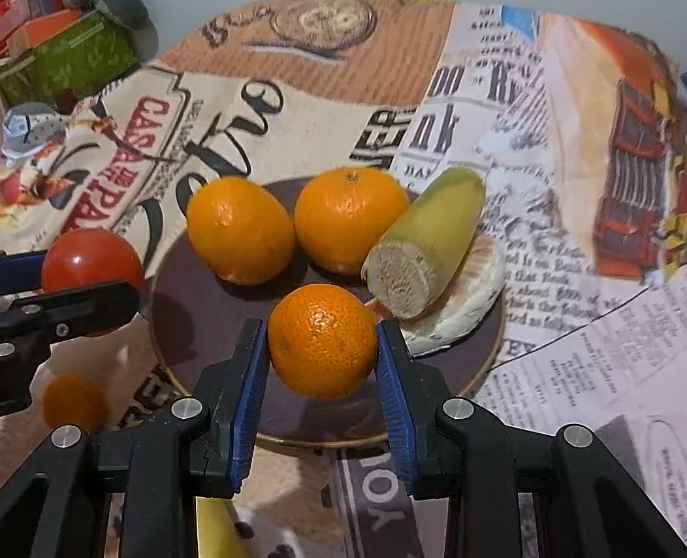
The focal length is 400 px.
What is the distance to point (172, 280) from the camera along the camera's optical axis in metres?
0.217

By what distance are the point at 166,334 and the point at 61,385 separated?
0.070 metres

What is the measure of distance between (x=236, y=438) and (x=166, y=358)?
12.1cm

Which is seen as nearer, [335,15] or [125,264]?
[125,264]

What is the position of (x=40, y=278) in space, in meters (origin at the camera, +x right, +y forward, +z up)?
(-0.142, 0.151, -0.004)

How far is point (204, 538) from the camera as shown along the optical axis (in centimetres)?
12.9

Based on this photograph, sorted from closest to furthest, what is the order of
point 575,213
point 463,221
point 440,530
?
point 440,530
point 463,221
point 575,213

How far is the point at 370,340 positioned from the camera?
11.1cm

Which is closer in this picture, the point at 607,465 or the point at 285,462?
the point at 607,465

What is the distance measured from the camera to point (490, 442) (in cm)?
7.1

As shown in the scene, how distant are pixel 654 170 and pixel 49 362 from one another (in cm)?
47.3

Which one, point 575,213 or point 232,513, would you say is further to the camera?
point 575,213

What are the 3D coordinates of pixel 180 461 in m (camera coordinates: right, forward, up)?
(-0.030, 0.066, -0.035)

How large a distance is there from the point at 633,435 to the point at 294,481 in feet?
0.544

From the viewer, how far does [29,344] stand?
9.2 cm

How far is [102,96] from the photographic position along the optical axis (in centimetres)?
34.1

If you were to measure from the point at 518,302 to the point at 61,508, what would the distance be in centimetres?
21.7

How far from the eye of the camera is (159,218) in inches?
10.97

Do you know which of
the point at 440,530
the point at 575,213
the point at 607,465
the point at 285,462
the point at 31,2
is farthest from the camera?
the point at 31,2

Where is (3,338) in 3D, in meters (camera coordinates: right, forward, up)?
(-0.101, 0.089, -0.022)

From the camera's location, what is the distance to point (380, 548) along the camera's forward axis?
14.5 cm

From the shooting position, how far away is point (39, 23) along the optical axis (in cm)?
85.3

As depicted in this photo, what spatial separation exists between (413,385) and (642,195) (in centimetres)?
27.3
